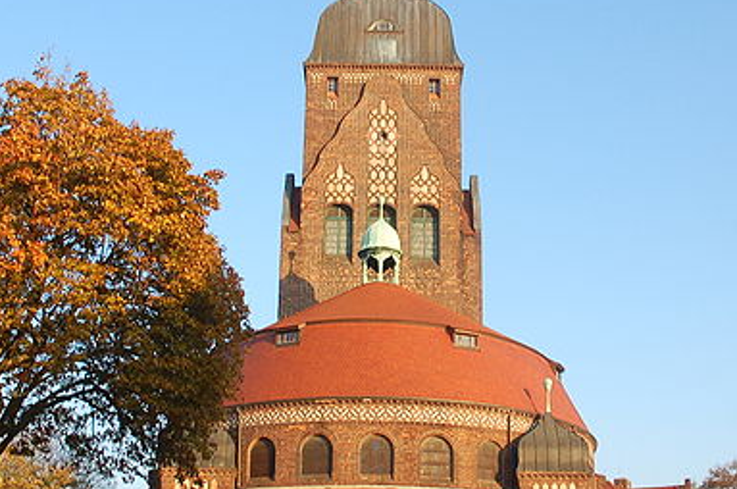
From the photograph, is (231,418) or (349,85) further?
(349,85)

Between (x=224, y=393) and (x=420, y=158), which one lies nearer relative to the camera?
(x=224, y=393)

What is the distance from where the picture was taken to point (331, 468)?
148ft

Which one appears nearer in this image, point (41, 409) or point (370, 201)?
point (41, 409)

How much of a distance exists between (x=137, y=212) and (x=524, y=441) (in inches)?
1104

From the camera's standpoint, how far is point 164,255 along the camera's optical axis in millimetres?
22498

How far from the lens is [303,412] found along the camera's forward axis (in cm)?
4591

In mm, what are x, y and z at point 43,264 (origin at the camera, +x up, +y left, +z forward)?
(-366, 5762, 20880)

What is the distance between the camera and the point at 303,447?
45.7 metres

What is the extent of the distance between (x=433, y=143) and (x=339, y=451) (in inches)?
996

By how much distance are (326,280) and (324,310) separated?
9.46m

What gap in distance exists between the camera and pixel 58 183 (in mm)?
21889

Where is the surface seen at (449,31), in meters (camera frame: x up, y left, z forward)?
(12.51, -4.78, 69.45)

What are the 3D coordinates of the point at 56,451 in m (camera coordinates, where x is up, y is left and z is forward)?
(-9.69, 14.58, 54.65)

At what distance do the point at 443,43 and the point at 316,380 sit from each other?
2863cm

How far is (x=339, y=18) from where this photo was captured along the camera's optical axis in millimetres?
69595

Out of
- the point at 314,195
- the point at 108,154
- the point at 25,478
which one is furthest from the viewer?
the point at 314,195

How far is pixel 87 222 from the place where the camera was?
71.2 feet

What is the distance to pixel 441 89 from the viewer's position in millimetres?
67542

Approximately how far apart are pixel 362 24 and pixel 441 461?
31.9 metres

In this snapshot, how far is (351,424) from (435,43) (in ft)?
99.7

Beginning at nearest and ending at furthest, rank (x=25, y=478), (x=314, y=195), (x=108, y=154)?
(x=108, y=154)
(x=25, y=478)
(x=314, y=195)

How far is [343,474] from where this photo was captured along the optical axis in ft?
147
